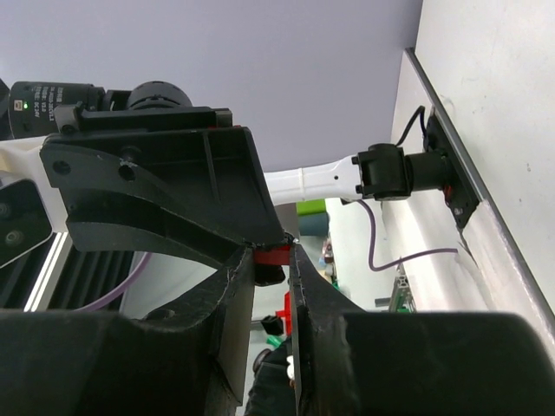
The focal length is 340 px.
Tell me whether the spot at [407, 157] is closer to the camera than the spot at [208, 94].
yes
Can you tell how far the spot at [380, 304] is from the camera (millimeters)? Reply in plain English.
Looks like 2206 millimetres.
In this picture, how far from the camera is the spot at [421, 224] (millimeters)? Reply in plain English.
760 millimetres or so.
Identify whichever of the spot at [418, 101] and the spot at [309, 117] lies farther from the camera. Reply in plain English.
Looks like the spot at [309, 117].
Report the point-to-point distance between the spot at [380, 304] and the spot at [418, 101]. Answer in millimeters. Reply in plain English.
I'd say 1804 millimetres.
What distance is the spot at [346, 95] from the camera at (millimeters)? Reply in plain English.
783 millimetres from the camera.
Kindly provide the distance between the spot at [346, 95] and the spot at [407, 157]. Answer in millimeters. Reply in plain English.
roughly 299 millimetres
